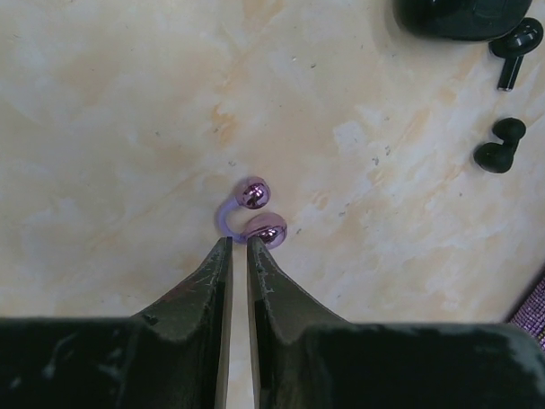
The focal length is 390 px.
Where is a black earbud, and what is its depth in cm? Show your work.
Pixel: (494, 155)
Endpoints: (486, 169), (521, 120)
Span in pixels = √((521 − 486)² + (169 − 120)²) = 60 px
Physical span ≈ 2.7 cm
Distance = focal length × physical span ÷ span in pixels = 390 × 2.7 ÷ 60 = 17.6 cm
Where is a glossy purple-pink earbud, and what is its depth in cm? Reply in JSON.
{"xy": [267, 225], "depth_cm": 16.6}
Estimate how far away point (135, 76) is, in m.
0.128
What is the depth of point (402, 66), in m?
0.159
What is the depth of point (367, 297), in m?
0.209
